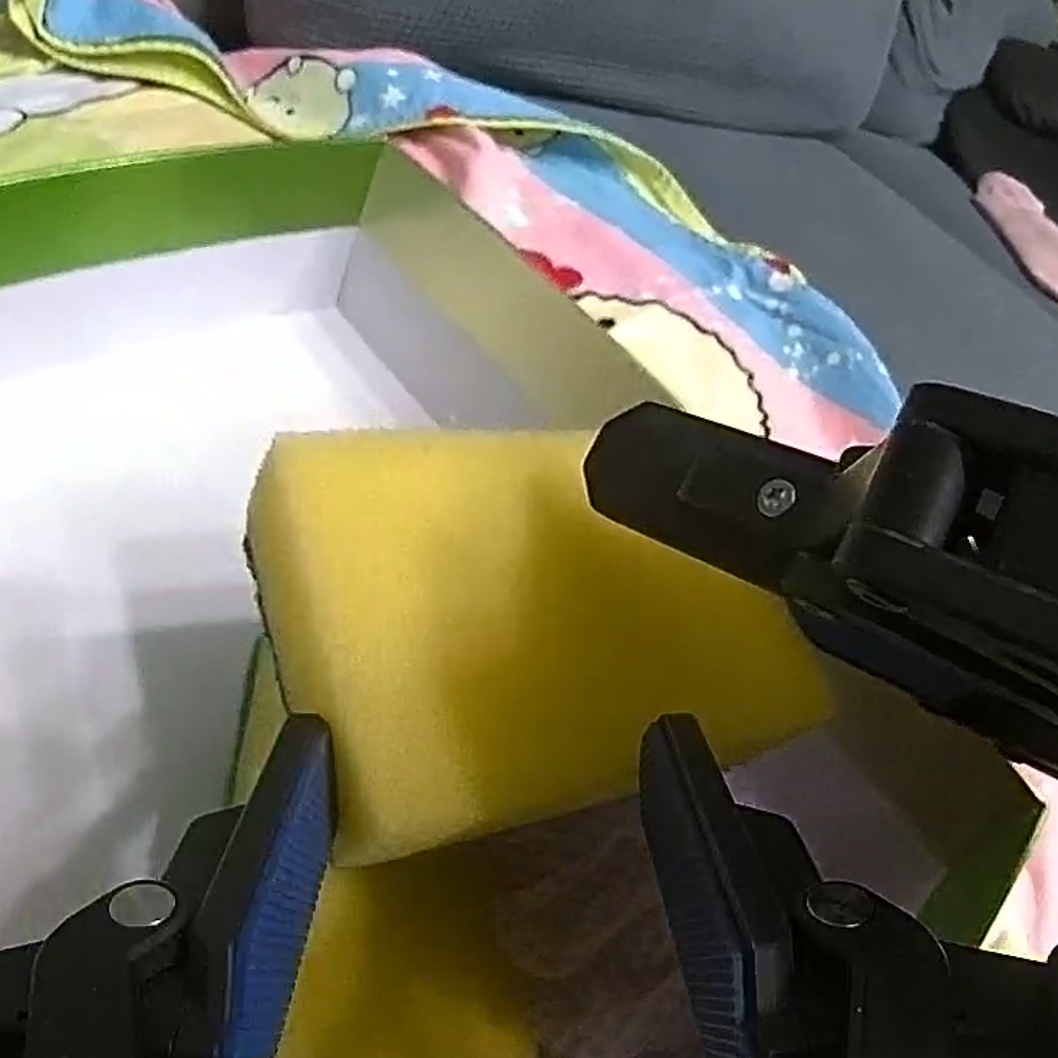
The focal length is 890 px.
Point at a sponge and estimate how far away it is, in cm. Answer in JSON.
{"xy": [483, 639], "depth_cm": 12.8}
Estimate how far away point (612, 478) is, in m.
0.121
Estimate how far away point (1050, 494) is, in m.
0.062
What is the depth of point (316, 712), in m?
0.118
